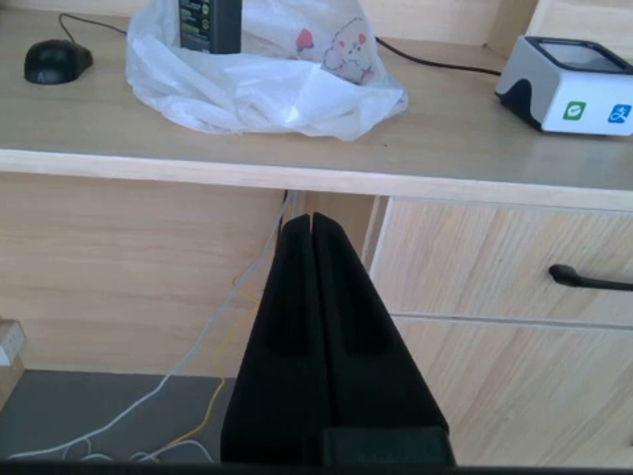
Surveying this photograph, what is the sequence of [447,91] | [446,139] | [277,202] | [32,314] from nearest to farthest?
[446,139] → [447,91] → [277,202] → [32,314]

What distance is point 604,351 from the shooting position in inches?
18.99

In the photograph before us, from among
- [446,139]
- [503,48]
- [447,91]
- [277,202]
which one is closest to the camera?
[446,139]

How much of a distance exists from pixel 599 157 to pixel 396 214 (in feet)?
0.666

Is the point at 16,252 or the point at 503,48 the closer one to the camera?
the point at 503,48

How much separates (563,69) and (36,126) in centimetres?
47.4

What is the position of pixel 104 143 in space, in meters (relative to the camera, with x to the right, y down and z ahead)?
(-0.168, -0.074, 0.326)

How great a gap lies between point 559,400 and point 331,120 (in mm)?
444

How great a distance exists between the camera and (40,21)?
1.990 feet

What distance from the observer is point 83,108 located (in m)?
0.379

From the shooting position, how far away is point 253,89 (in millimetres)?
280

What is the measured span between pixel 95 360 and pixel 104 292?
303mm

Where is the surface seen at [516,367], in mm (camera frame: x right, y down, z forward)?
(214, 142, 486)

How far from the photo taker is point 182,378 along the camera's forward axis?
1.187 m

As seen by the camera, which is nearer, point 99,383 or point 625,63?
point 625,63

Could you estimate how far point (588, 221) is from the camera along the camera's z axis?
0.376 metres

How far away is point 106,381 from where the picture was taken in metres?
1.152

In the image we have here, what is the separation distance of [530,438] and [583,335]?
18.7 centimetres

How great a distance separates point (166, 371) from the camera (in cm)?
122.0

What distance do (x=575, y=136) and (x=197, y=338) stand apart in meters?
0.972

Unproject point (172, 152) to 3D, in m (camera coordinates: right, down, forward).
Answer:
(-0.112, -0.065, 0.324)

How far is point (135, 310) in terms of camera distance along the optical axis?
105.6cm

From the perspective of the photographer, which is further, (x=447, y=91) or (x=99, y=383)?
(x=99, y=383)
